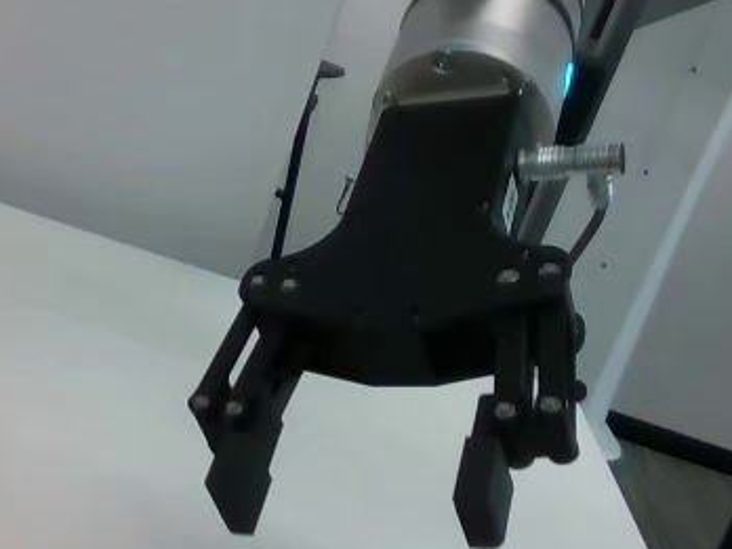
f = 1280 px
The spot at pixel <308, 74> is how far from the camera? No need to be exact.

79 cm

closer to camera: the spot at pixel <476, 207> or the spot at pixel <686, 19>?

the spot at pixel <476, 207>

Work out how far the spot at pixel <329, 360> is from the camera's viewpoint. No need to be exact.

36 cm

